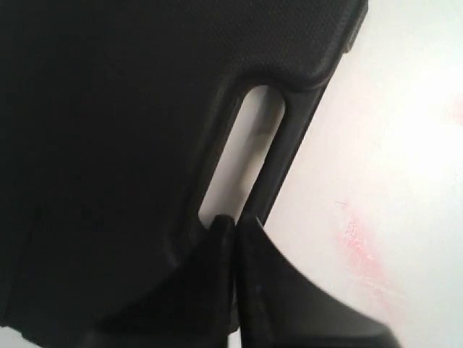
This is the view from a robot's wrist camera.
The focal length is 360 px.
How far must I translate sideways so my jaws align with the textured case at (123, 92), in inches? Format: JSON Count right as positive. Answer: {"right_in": -2.1}
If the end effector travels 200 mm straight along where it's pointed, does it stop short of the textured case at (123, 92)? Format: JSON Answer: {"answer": false}
